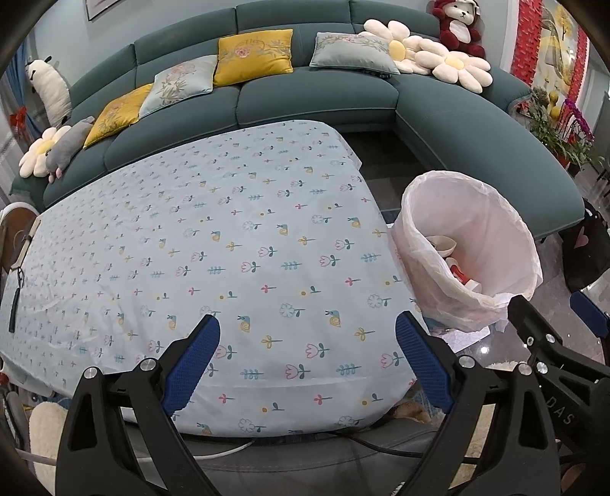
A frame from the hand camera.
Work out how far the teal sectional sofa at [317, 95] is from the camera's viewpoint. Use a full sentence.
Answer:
The z-distance from the camera to the teal sectional sofa at [317, 95] is 80.2 centimeters.
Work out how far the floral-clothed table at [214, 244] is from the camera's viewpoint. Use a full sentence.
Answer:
The z-distance from the camera to the floral-clothed table at [214, 244] is 30.8 centimeters.
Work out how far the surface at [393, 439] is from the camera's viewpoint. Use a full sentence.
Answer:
The z-distance from the camera to the surface at [393, 439] is 16.2 centimeters.
